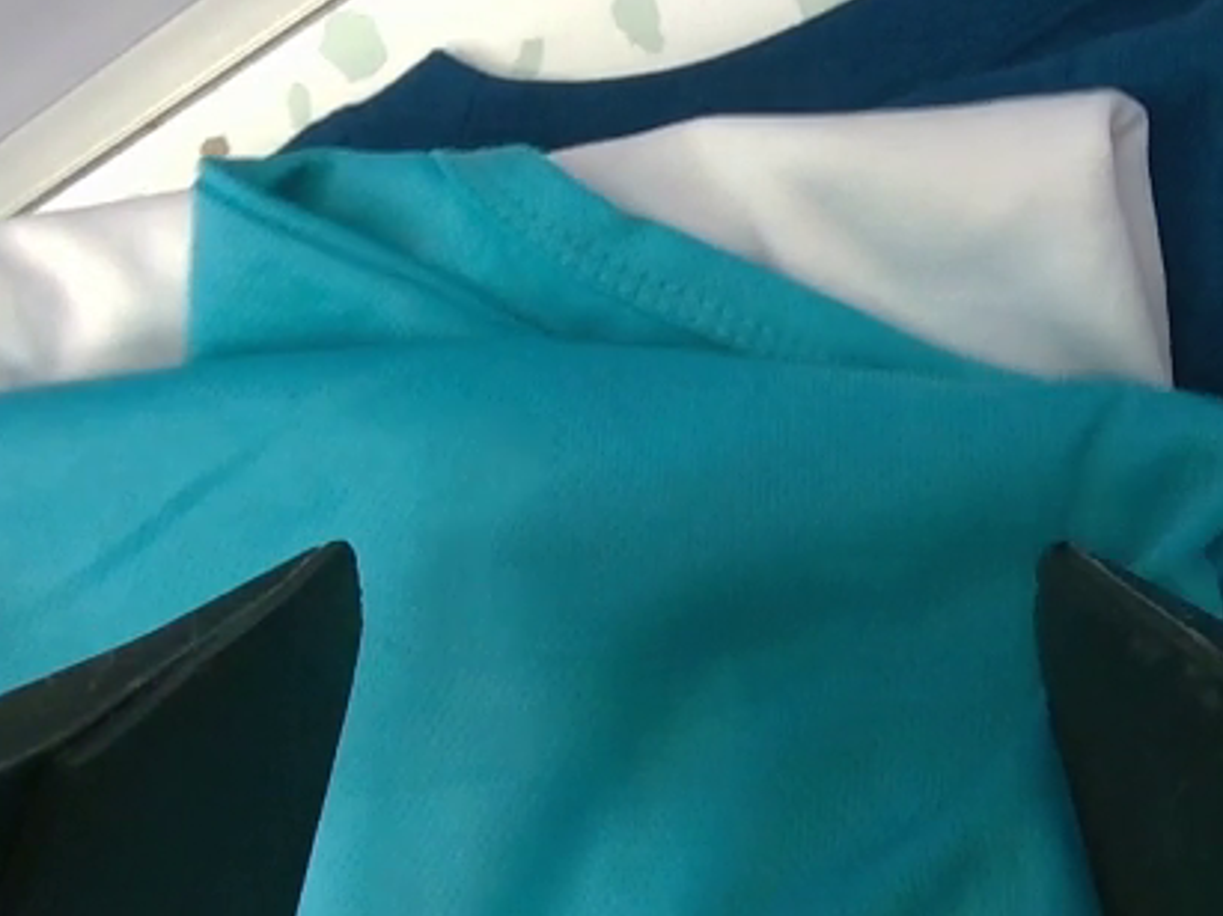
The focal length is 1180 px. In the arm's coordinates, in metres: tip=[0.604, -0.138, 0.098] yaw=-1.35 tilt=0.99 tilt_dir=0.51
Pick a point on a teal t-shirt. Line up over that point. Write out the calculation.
Teal t-shirt: at (697, 840)
Where the gripper would land: (720, 571)
Error right in the picture: about -0.003 m
Error up in the picture: about -0.036 m
Picture right, in the arm's axes = (cos(yaw), sin(yaw)) = (cos(-1.35), sin(-1.35)) = (0.219, -0.976)
Picture up, in the arm's axes = (-sin(yaw), cos(yaw)) = (0.976, 0.219)
Move = error right * picture right + error up * picture up = -0.003 * (0.219, -0.976) + (-0.036) * (0.976, 0.219) = (-0.036, -0.005) m
New position = tip + move = (0.604, -0.138) + (-0.036, -0.005) = (0.568, -0.143) m
Length of the move = sqrt((-0.036)^2 + (-0.005)^2) = 0.036 m
Lined up before the move (within 0.02 m)? 0.036 >= 0.02, so no
